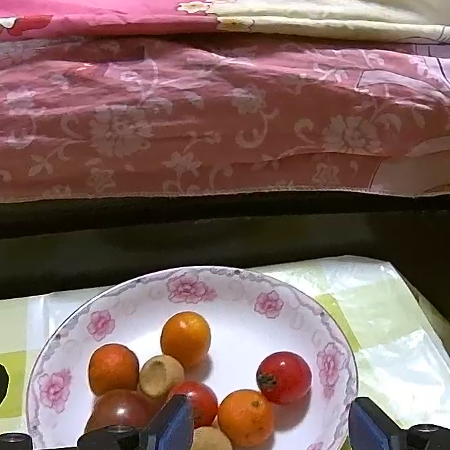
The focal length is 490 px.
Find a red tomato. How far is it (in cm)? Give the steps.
Location: (284, 378)
Edges: (256, 378), (311, 378)
Size in the image = 311 − 256 = 55 px
True size ≈ 3.0 cm
Depth = focal length × true size / size in the image = 490 × 3.0 / 55 = 26.7 cm
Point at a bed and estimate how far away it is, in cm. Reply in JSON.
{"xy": [272, 101], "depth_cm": 31.8}
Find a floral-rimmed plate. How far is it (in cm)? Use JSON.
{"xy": [325, 338], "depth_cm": 28.4}
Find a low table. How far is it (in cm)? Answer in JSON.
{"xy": [404, 345], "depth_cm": 31.2}
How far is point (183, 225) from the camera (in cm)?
34.3
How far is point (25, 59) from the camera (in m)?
0.30
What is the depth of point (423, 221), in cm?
37.5
